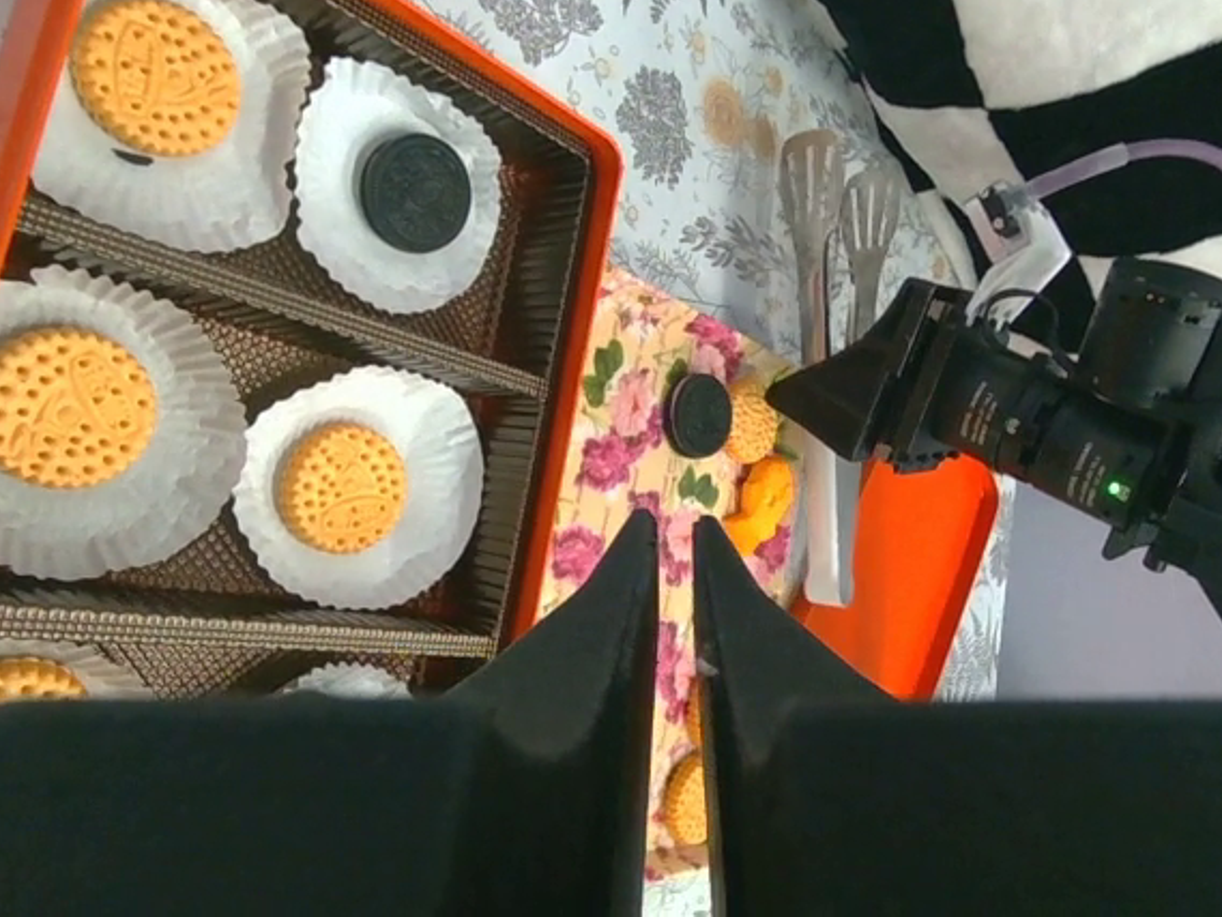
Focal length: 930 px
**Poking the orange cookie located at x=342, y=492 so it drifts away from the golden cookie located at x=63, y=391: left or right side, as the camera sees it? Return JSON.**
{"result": "left"}

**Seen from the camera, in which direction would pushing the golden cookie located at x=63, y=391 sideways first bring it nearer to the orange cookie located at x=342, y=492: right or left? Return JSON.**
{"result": "right"}

